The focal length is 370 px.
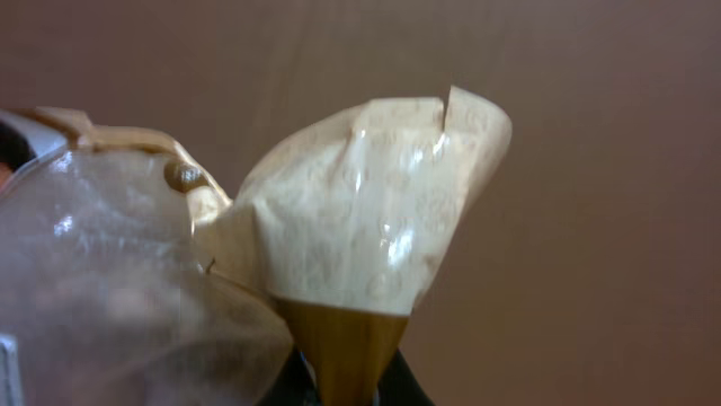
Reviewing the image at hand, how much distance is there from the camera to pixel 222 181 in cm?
28.1

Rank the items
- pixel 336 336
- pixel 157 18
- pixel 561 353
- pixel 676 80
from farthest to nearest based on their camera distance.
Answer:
pixel 561 353
pixel 676 80
pixel 157 18
pixel 336 336

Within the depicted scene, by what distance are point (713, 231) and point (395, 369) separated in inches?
15.26

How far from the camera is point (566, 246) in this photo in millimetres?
310

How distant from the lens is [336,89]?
0.26 meters

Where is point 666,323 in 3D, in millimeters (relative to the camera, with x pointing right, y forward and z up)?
(291, 341, -114)

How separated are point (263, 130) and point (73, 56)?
13.5 centimetres

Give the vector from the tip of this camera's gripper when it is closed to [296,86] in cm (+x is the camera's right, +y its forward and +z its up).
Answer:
(-4.3, 16.4, 11.7)

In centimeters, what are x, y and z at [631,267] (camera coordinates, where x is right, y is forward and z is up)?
(24.2, 32.0, -5.9)

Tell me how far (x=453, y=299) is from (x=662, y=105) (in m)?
0.22

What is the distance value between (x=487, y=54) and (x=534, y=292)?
0.21 metres

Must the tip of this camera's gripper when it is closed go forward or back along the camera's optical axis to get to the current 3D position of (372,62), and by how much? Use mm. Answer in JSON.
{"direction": "forward", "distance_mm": 160}

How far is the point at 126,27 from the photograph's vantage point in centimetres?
24.4

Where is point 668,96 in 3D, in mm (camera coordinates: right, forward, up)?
(235, 273, 79)

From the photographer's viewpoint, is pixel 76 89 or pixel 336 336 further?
pixel 76 89

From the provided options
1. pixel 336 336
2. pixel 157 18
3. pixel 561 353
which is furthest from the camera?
pixel 561 353

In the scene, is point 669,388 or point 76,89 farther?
point 669,388

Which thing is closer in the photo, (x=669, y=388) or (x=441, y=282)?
(x=441, y=282)

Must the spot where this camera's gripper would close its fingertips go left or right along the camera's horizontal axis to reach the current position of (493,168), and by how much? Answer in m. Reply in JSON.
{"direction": "right", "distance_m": 0.106}

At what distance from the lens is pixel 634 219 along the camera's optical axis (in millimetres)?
304

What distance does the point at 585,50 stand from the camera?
0.849 ft

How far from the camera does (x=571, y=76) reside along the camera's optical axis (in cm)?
26.4

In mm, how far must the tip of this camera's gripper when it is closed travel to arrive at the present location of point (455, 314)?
263

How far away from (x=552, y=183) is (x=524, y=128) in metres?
0.05

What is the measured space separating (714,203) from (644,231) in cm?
5.9

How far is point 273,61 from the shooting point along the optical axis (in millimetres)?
253

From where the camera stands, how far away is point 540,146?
0.919 feet
